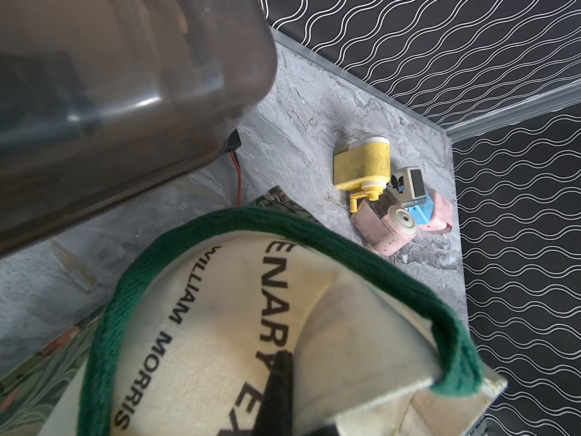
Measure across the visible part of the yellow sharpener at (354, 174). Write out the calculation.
Real size ≈ 8.7 cm
Endpoints: (333, 175), (390, 173)
Size in the image = √((390 − 333)² + (175 − 173)²) = 57 px
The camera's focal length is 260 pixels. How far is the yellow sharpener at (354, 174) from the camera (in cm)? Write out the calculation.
Depth = focal length × real size ÷ size in the image = 260 × 8.7 ÷ 57 = 39.7 cm
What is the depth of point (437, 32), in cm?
43.5
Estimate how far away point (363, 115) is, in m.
0.503
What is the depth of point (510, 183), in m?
0.682
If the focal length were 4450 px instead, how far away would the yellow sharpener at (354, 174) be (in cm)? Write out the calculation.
Depth = focal length × real size ÷ size in the image = 4450 × 8.7 ÷ 57 = 679.2 cm
